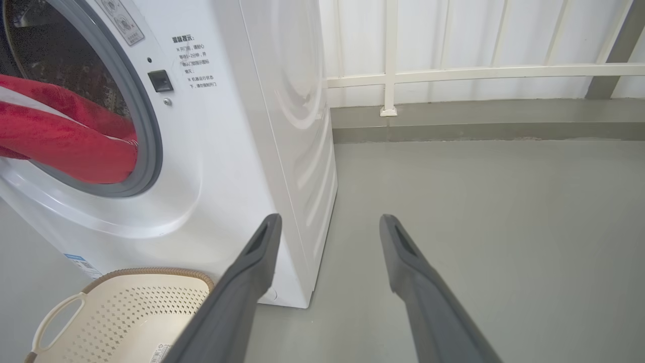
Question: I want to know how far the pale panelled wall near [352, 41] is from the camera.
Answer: approx. 0.919 m

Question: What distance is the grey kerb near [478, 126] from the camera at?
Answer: approx. 0.899 m

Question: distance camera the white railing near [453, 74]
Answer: approx. 0.924 m

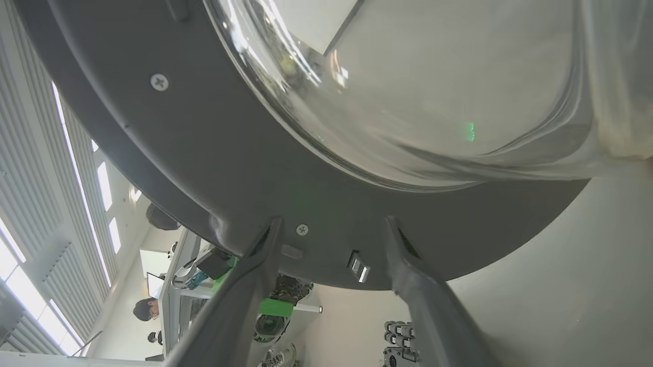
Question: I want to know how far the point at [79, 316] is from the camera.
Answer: approx. 2.638 m

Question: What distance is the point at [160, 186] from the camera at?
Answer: approx. 0.120 m

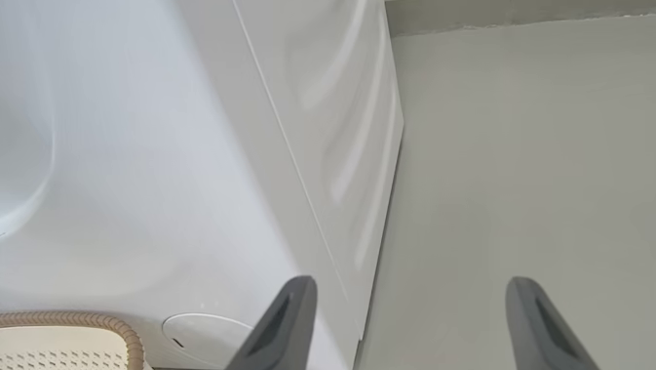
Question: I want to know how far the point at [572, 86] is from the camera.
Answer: approx. 0.703 m

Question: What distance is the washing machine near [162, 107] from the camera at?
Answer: approx. 0.251 m

